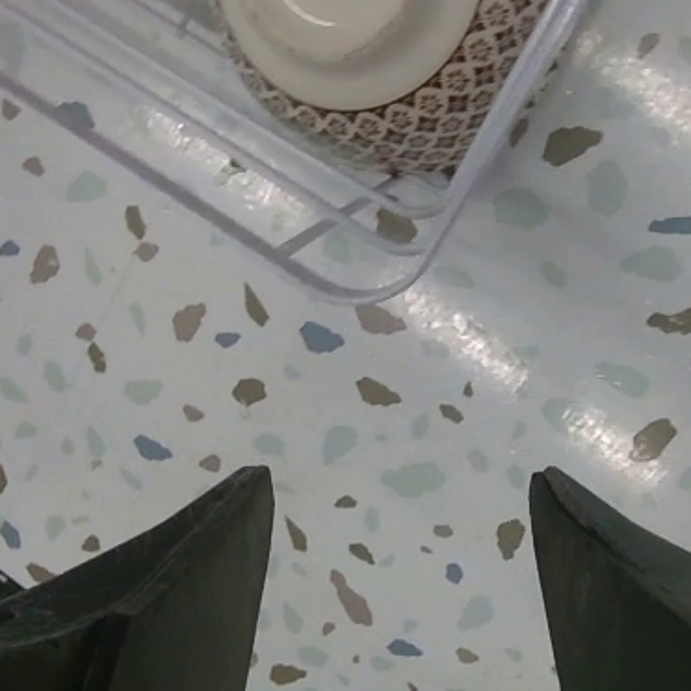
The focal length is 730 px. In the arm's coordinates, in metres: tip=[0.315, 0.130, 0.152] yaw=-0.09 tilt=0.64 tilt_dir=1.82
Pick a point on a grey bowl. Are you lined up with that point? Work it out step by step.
Grey bowl: at (350, 19)
Where the gripper would land if it went straight down: (491, 339)
Error right in the image ~ -0.027 m
Error up in the image ~ 0.098 m
Image right, in the arm's axes = (cos(yaw), sin(yaw)) = (cos(-0.09), sin(-0.09)) = (0.996, -0.090)
Image up, in the arm's axes = (-sin(yaw), cos(yaw)) = (0.090, 0.996)
Move = error right * image right + error up * image up = -0.027 * (0.996, -0.090) + 0.098 * (0.090, 0.996) = (-0.018, 0.100) m
New position = tip + move = (0.315, 0.130) + (-0.018, 0.100) = (0.297, 0.230) m
Length of the move = sqrt((-0.018)**2 + 0.100**2) = 0.102 m
Lined up (within 0.02 m)? 0.102 >= 0.02, so no
